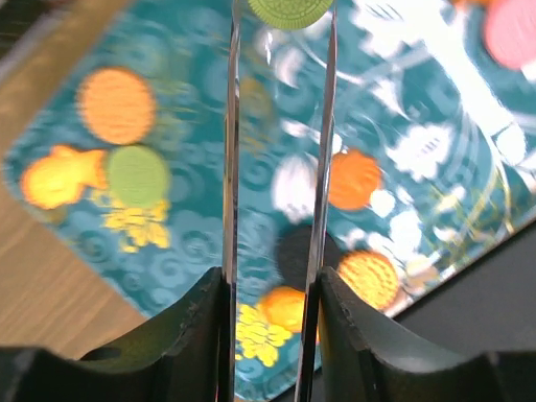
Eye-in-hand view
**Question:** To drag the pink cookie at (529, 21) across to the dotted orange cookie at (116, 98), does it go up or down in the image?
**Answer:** down

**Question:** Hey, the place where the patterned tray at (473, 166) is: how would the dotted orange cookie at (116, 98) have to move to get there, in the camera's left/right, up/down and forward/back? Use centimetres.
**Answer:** right: 23.4 centimetres, down: 4.2 centimetres, forward: 1.0 centimetres

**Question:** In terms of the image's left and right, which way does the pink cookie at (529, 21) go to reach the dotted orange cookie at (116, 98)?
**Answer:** left

